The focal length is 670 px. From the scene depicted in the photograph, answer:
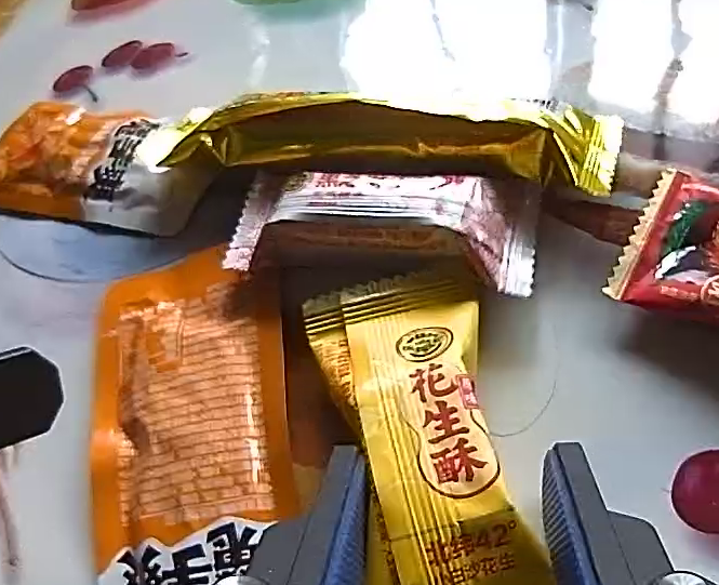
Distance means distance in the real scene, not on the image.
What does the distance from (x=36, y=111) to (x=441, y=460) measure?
22.7cm

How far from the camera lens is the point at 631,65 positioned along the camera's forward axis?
0.614 ft

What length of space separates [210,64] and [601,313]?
0.577 feet

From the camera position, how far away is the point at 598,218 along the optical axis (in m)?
0.156

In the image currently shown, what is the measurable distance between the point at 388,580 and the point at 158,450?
6.4cm

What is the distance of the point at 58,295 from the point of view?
0.189 metres

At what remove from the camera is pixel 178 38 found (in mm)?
261

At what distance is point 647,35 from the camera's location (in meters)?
0.195

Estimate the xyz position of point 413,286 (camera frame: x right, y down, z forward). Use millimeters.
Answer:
(12, -1, 146)

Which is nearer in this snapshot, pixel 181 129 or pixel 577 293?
pixel 577 293

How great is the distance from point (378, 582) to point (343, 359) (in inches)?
1.86

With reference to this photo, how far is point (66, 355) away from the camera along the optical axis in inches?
6.90

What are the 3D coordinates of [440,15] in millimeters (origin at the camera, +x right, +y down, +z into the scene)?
(27, -100, 224)

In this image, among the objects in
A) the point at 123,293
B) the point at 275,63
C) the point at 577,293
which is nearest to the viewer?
the point at 577,293

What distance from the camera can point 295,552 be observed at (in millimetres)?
90

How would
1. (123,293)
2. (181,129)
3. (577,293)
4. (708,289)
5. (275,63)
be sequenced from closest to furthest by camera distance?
1. (708,289)
2. (577,293)
3. (123,293)
4. (181,129)
5. (275,63)

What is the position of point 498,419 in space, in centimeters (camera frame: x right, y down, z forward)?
(2.9, 2.6, 13.4)

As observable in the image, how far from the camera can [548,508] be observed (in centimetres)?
10.5

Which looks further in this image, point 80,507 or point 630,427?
point 80,507

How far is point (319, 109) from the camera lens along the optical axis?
0.552 feet

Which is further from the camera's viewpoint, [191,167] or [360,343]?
[191,167]

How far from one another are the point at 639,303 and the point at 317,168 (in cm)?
8.5

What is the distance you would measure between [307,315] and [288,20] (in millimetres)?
150
